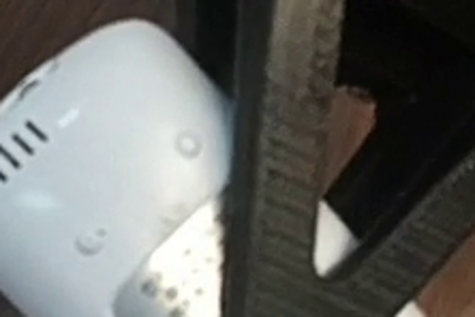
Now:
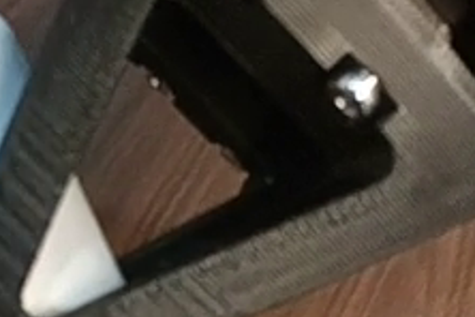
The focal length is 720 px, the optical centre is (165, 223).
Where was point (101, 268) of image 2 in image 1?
moved
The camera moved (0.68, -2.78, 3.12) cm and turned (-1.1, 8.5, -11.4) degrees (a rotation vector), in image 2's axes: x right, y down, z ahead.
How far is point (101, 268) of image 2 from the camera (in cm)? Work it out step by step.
Match in image 1: it moved, so can't triangulate
Depth ≈ 9.8 cm
